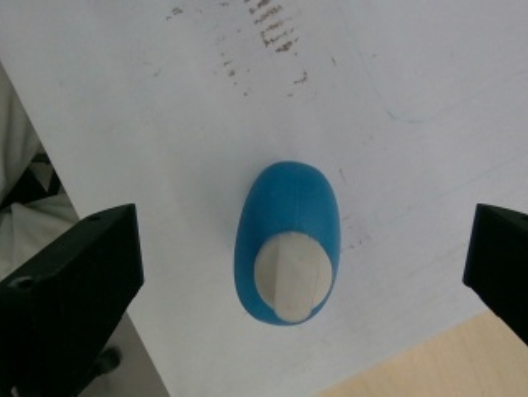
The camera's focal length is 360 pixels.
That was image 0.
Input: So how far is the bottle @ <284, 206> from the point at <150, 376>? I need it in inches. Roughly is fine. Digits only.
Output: 41
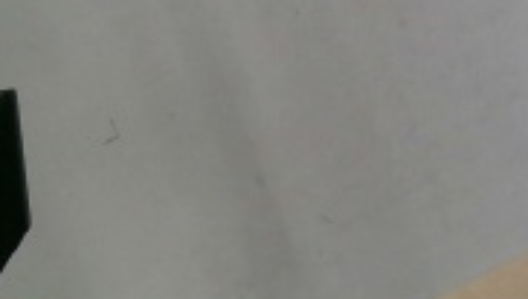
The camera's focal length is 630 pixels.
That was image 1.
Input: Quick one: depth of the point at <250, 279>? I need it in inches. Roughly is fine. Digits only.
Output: 9
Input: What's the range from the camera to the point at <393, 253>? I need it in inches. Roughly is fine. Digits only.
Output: 9
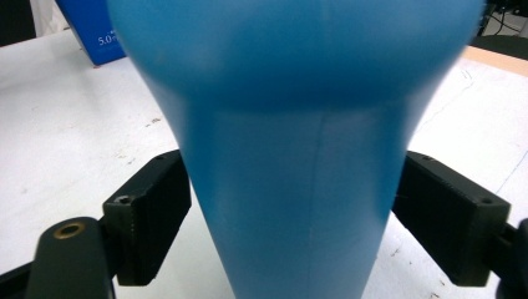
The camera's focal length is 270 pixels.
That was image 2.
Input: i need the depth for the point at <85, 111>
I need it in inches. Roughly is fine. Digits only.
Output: 12
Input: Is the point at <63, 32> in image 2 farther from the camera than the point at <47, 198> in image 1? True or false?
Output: true
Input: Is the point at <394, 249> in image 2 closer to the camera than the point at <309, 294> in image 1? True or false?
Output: true
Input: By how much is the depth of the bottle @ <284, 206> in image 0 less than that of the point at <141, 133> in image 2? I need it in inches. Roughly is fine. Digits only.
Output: 4
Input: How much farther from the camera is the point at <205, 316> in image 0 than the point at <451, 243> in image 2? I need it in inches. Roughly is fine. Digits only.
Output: 11
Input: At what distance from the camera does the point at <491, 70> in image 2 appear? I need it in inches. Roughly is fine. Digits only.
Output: 12
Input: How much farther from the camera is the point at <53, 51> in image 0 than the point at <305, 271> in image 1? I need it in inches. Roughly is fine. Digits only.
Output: 4
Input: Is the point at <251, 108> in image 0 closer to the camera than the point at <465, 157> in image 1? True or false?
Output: false
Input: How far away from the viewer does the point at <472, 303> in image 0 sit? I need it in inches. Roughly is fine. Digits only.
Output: 14
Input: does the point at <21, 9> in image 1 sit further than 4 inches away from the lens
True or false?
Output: true
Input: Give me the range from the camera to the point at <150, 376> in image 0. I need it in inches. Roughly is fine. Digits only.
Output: 40
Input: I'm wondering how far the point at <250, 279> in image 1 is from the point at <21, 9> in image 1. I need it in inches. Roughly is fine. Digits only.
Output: 5
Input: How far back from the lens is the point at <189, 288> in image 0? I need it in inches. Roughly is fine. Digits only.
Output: 13
